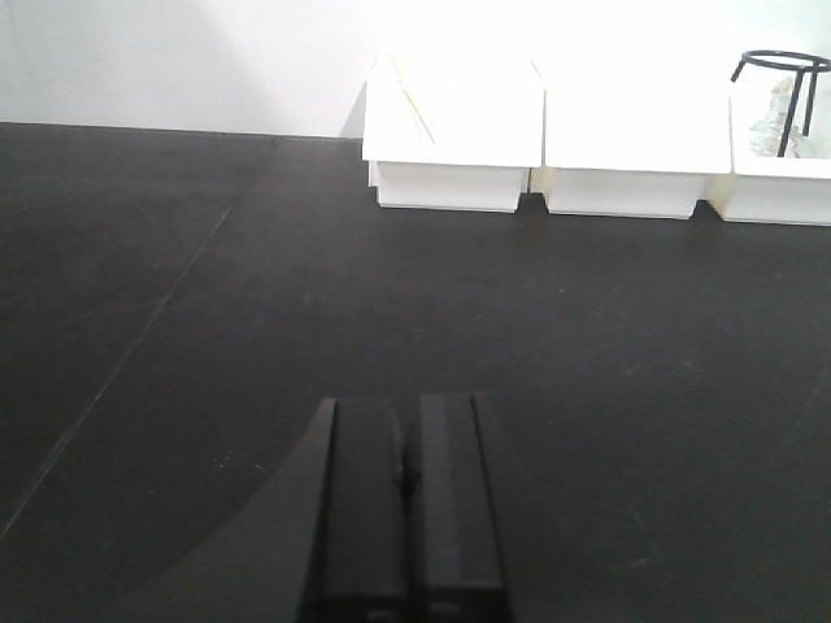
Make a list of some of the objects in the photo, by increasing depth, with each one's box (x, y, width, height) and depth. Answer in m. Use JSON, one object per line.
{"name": "white plastic bin", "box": [706, 75, 125, 151], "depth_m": 0.564}
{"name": "clear plastic bag", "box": [749, 77, 68, 81], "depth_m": 0.616}
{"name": "black metal ring stand", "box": [731, 49, 100, 108], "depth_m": 0.623}

